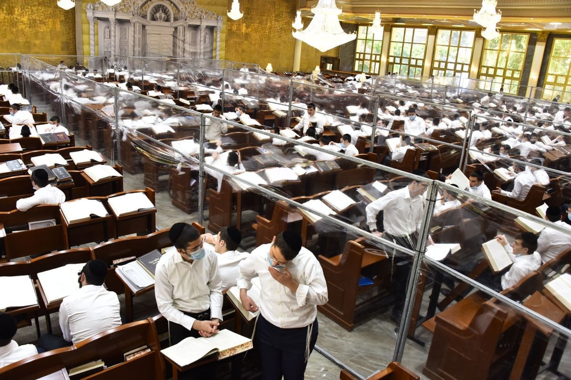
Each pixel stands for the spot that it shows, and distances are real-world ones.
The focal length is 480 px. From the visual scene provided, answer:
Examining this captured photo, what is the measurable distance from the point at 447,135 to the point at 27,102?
31.0 feet

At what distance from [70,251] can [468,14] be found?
59.5 feet

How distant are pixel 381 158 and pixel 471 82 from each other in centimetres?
1141

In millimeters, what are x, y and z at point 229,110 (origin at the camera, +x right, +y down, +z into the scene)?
(-1540, -2201, 13141)

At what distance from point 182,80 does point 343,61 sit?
14486 millimetres

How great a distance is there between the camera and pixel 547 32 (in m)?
19.5

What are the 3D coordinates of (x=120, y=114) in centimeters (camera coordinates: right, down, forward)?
(-261, -119, 754)

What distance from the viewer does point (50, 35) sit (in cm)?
1973

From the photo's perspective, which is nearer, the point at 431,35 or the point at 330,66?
the point at 431,35

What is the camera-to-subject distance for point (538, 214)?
631cm

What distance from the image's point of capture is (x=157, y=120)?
22.0 ft

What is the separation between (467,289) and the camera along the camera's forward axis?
3.16 meters

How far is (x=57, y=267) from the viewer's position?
12.8 feet

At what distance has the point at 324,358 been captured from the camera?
13.1ft

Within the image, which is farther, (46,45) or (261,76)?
(46,45)

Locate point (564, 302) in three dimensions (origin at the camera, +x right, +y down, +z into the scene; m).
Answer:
(1.59, 0.64, 2.72)

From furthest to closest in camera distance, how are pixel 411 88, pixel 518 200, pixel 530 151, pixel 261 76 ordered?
1. pixel 411 88
2. pixel 261 76
3. pixel 530 151
4. pixel 518 200

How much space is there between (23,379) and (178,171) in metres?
3.95

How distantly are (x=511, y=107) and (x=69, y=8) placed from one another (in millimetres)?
15927

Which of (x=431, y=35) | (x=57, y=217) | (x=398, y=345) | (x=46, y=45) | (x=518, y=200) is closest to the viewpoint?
(x=398, y=345)

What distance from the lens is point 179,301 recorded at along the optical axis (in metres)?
3.12

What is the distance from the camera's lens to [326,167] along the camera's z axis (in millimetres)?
4992

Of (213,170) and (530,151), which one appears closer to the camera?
(213,170)
